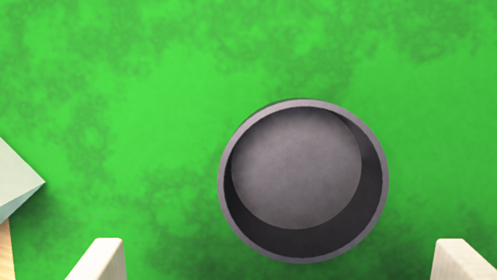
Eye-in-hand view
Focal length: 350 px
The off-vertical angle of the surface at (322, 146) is 90°.
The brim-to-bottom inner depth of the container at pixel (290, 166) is 2.1 cm.
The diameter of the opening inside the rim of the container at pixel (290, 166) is 5.5 cm.
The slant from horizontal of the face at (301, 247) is 88°.
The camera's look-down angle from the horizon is 79°.
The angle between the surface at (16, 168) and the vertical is 0°.
